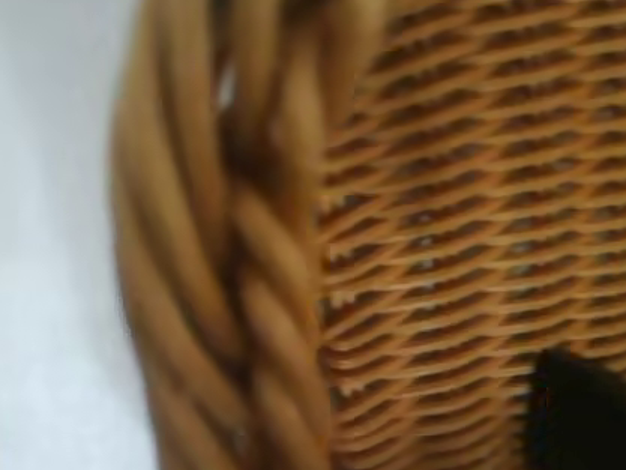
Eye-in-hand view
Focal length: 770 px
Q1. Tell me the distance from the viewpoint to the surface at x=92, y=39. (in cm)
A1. 14.1 centimetres.

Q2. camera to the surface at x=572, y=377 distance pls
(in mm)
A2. 111 millimetres.

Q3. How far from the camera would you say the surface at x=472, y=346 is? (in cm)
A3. 17.3 centimetres.

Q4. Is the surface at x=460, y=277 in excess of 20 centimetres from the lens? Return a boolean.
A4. False

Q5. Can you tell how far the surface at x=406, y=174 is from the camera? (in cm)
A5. 15.5 centimetres.

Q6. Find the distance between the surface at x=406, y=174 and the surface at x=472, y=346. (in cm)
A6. 4.4 centimetres.

